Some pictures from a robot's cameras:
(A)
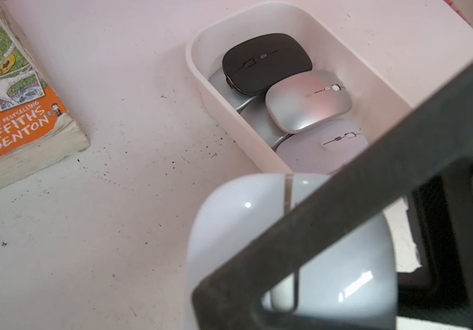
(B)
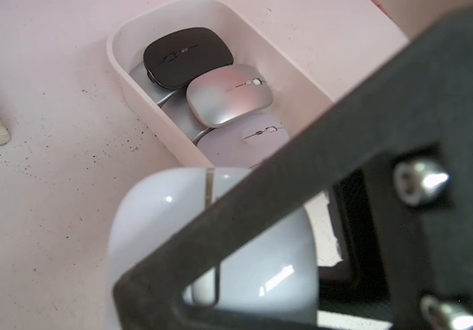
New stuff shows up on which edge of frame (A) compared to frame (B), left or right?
Left
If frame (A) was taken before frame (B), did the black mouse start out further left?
No
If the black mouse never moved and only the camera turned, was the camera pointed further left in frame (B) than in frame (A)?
No
